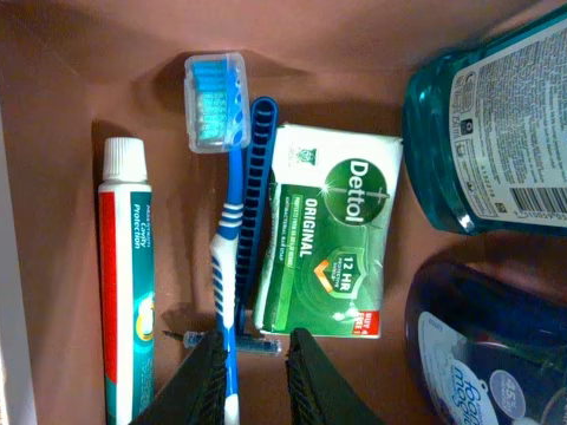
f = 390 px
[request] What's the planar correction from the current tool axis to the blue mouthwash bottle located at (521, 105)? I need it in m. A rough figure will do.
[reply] The gripper should go 0.08 m to the right and 0.05 m up.
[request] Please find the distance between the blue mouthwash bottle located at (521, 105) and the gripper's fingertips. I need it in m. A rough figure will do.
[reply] My estimate: 0.11 m.
